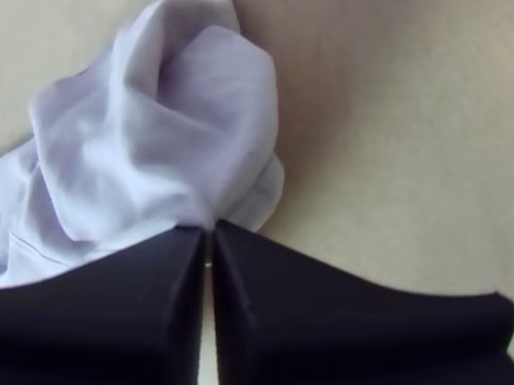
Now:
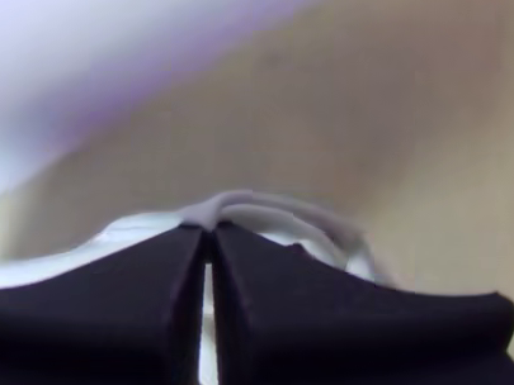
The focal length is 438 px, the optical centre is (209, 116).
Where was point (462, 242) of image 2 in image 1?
out of view
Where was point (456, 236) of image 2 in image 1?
out of view
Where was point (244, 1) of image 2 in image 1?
out of view
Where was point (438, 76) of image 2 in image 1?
out of view
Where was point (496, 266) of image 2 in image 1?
out of view
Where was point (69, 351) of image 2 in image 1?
on the gripper
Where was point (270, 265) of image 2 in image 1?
on the gripper
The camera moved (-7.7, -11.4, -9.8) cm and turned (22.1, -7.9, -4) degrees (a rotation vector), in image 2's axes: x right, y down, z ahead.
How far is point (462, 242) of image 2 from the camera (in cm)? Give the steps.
In image 1: out of view, so can't triangulate
Estimated depth ≈ 28.9 cm
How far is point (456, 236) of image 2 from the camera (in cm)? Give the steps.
In image 1: out of view, so can't triangulate
Estimated depth ≈ 29.4 cm
